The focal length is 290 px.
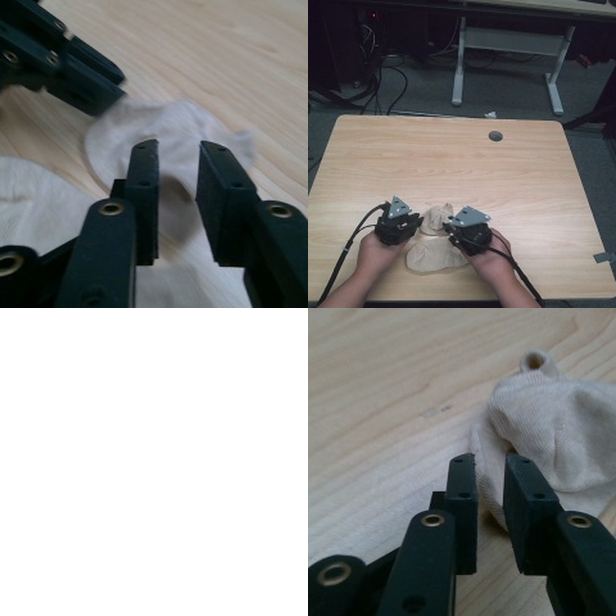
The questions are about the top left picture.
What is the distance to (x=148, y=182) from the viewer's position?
0.08 m

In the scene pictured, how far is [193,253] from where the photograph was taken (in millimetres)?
153

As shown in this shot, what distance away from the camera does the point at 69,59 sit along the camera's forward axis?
0.489ft

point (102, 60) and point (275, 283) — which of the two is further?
point (102, 60)

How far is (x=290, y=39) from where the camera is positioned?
0.28 metres

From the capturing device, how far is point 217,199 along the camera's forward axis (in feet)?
0.27

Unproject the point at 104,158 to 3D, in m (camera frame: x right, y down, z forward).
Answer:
(-0.031, 0.003, 0.180)

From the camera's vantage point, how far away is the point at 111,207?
0.07 m

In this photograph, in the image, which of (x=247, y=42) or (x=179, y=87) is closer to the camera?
(x=179, y=87)

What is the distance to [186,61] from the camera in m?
0.24

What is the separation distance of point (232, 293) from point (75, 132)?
133mm

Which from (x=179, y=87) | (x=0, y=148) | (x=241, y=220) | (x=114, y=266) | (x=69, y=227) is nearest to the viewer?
(x=114, y=266)

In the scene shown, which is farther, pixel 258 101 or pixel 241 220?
pixel 258 101

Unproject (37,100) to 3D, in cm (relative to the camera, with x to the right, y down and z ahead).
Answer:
(-8.1, -3.8, 20.1)

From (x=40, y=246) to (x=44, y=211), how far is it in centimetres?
1.9

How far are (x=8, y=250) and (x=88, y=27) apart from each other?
0.24 metres

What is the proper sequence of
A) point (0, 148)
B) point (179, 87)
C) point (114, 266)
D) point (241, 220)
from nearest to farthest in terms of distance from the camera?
point (114, 266) < point (241, 220) < point (0, 148) < point (179, 87)

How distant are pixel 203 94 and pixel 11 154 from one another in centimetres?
14.2

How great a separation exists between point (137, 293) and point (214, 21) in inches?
10.00

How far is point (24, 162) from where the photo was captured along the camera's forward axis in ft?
0.56

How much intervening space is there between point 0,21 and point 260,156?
0.17 meters

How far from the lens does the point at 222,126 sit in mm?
205

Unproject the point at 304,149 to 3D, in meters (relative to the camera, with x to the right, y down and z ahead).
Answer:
(0.106, -0.003, 0.203)
